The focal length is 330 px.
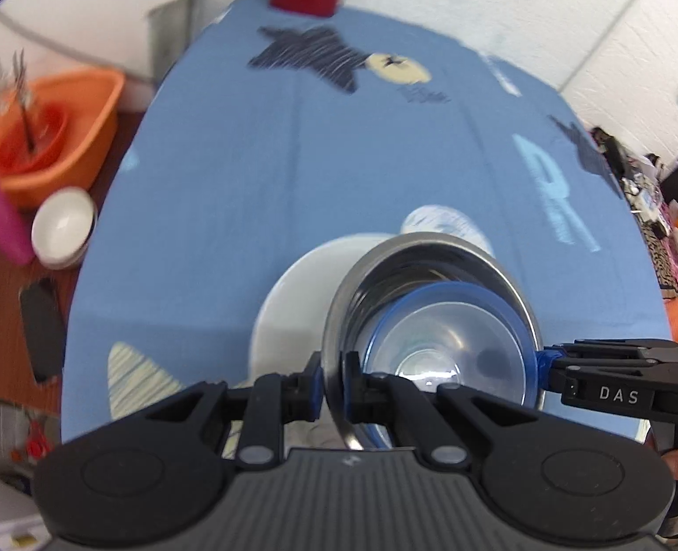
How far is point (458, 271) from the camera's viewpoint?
0.190m

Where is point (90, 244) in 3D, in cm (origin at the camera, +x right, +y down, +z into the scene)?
(-21.5, -2.7, 22.2)

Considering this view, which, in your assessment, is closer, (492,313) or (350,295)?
(350,295)

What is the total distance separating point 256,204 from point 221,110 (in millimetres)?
142

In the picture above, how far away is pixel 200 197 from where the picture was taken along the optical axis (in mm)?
265

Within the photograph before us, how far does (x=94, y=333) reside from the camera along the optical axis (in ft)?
0.646

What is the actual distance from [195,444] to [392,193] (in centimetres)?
29.7

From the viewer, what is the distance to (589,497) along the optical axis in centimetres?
3.6

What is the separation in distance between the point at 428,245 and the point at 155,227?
21.7 centimetres

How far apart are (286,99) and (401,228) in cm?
20.8

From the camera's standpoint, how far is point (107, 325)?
20.3 cm

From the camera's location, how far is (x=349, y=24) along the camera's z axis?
19.71 inches

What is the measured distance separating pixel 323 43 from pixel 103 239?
0.438 metres

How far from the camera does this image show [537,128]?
0.501 meters

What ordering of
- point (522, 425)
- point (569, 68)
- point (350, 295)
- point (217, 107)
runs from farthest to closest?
point (569, 68) > point (217, 107) > point (350, 295) > point (522, 425)

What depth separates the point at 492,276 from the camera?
0.620 ft

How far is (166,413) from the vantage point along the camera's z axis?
76 mm

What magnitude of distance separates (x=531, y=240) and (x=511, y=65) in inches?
25.10

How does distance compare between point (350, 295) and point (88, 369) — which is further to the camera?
point (88, 369)

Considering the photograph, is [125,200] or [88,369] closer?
[88,369]

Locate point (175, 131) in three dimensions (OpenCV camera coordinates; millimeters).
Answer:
(-173, -151, 291)

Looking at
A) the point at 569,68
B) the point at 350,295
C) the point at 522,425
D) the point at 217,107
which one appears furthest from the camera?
the point at 569,68

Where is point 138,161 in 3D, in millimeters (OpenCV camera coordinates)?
(-198, -111, 265)
